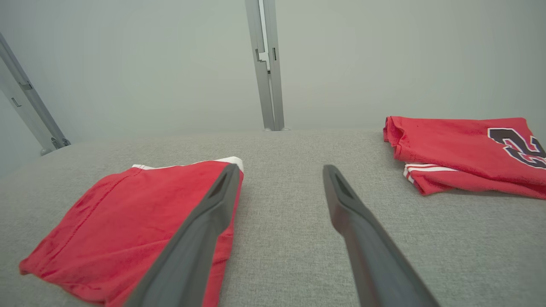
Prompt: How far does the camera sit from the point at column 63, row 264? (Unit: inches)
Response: 6.5 in

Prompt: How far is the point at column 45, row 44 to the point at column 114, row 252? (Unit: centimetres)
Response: 100.7 cm

